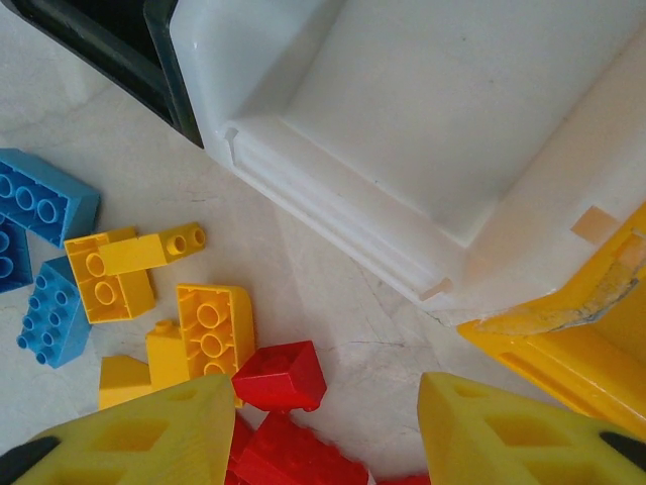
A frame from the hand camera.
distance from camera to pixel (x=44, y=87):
8.7 in
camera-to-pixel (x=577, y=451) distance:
2.3 in
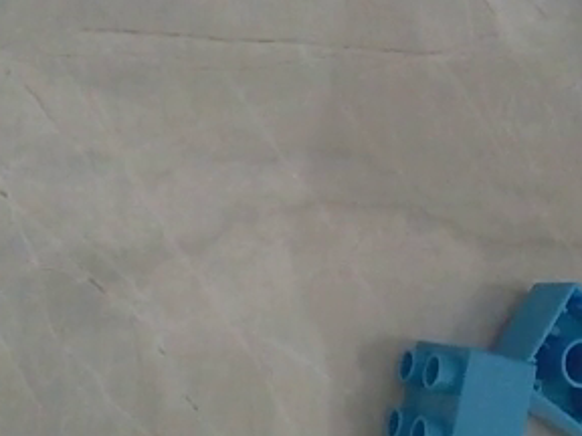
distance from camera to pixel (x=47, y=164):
7.9 in
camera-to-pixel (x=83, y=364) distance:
7.8 in
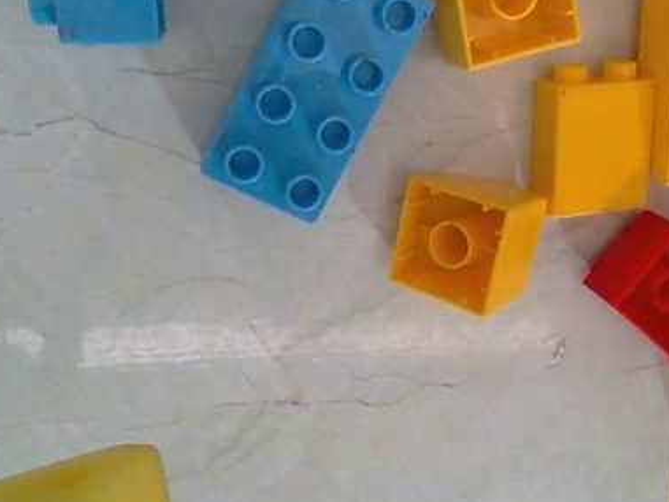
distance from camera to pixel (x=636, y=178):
7.6 in
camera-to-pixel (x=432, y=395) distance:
8.9 in
